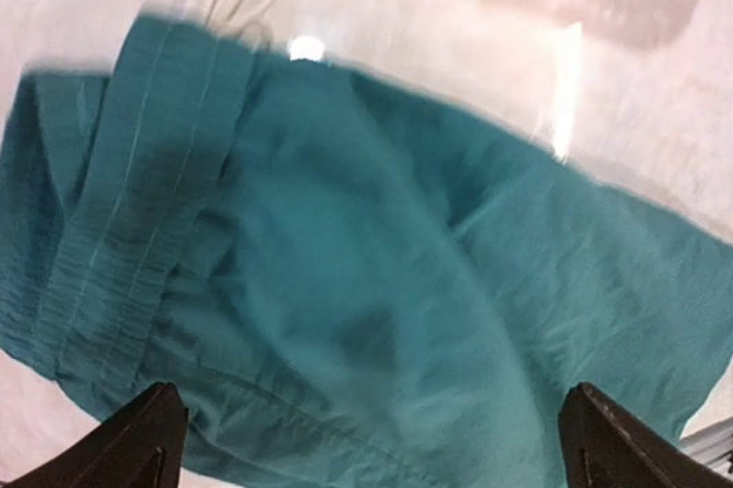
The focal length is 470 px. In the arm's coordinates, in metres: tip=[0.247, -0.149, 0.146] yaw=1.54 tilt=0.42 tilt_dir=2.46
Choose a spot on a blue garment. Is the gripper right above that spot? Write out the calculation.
Blue garment: at (372, 286)
Where the gripper would land: (311, 282)
Offset right in the picture: about 0.025 m
Offset up in the picture: about -0.003 m
Picture right, in the arm's axes = (cos(yaw), sin(yaw)) = (cos(1.54), sin(1.54)) = (0.031, 1.000)
Picture up, in the arm's axes = (-sin(yaw), cos(yaw)) = (-1.000, 0.031)
Move = offset right * picture right + offset up * picture up = 0.025 * (0.031, 1.000) + (-0.003) * (-1.000, 0.031) = (0.004, 0.025) m
Target = tip + move = (0.247, -0.149) + (0.004, 0.025) = (0.251, -0.124) m
Length of the move = sqrt(0.004^2 + 0.025^2) = 0.025 m
Lined up (within 0.02 m)? 0.025 >= 0.02, so no
